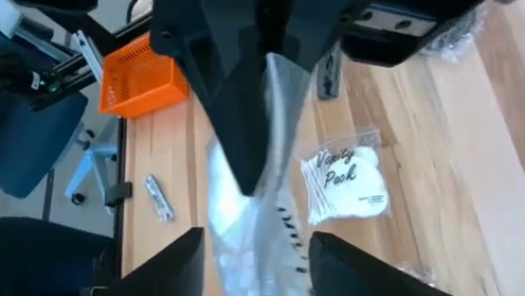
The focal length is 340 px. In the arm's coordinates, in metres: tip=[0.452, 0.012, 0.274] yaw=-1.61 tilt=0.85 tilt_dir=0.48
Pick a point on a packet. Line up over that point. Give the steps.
Packet: pixel (255, 234)
Going straight down, the gripper lands at: (259, 242)
Gap right in the image ~ -0.001 m
Gap up in the image ~ 0.002 m
Image right, in the arm's axes = (cos(yaw), sin(yaw)) = (cos(-1.61), sin(-1.61)) = (-0.039, -0.999)
Image up, in the arm's axes = (-sin(yaw), cos(yaw)) = (0.999, -0.039)
Move = gap right * image right + gap up * image up = -0.001 * (-0.039, -0.999) + 0.002 * (0.999, -0.039) = (0.002, 0.001) m
Goal = tip + move = (0.452, 0.012) + (0.002, 0.001) = (0.454, 0.013) m
Length of the move = sqrt(0.002**2 + 0.001**2) = 0.002 m
Lined up before the move (within 0.02 m)? 0.002 < 0.02, so yes
